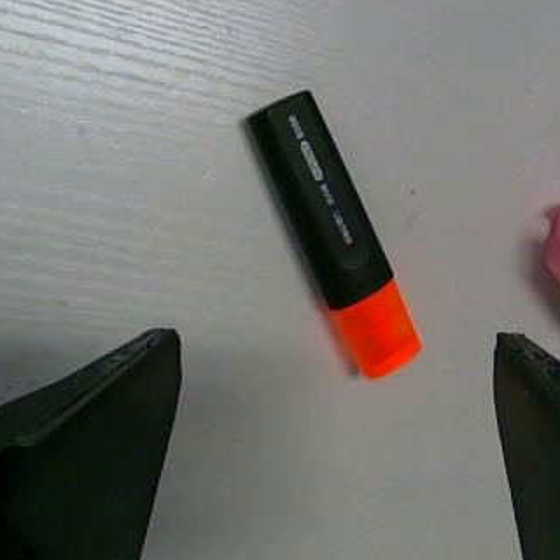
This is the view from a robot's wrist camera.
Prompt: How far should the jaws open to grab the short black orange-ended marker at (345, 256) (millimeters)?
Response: 25 mm

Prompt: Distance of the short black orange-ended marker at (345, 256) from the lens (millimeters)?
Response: 238 mm

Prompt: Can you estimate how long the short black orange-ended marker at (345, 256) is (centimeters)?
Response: 10.3 cm

